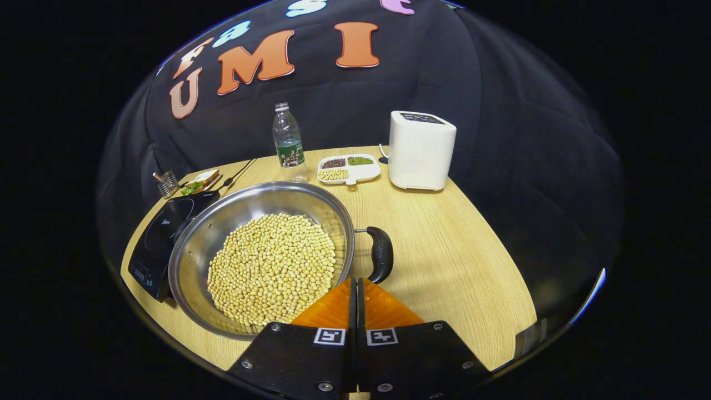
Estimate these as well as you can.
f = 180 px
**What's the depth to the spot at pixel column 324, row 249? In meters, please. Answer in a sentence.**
Measured from the camera, the spot at pixel column 324, row 249 is 0.231m away.

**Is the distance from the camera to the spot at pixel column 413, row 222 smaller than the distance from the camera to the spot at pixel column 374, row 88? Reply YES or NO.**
YES

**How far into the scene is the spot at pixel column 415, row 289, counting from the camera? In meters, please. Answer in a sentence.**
The spot at pixel column 415, row 289 sits 0.185m from the camera.

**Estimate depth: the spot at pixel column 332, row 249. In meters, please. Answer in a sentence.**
Measured from the camera, the spot at pixel column 332, row 249 is 0.228m away.

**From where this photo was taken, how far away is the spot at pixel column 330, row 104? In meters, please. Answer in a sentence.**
The scene depth at the spot at pixel column 330, row 104 is 0.537m.

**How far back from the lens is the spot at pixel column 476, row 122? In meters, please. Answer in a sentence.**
The range from the camera to the spot at pixel column 476, row 122 is 0.540m.

